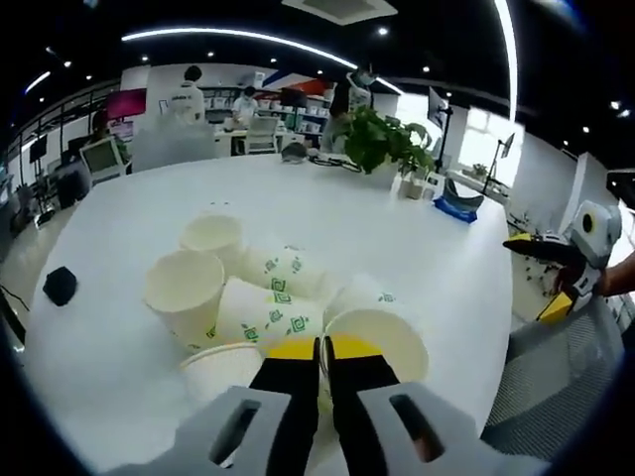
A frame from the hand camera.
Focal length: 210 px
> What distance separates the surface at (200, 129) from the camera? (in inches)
31.3 inches
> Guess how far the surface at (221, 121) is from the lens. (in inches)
156.3 inches
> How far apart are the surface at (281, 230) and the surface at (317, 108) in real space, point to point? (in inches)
241.2 inches
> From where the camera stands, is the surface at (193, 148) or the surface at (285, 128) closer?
the surface at (193, 148)
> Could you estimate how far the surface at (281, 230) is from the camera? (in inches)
15.2 inches
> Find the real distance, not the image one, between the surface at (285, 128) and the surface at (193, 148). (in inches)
124.3 inches
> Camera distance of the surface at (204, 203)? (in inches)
17.4 inches
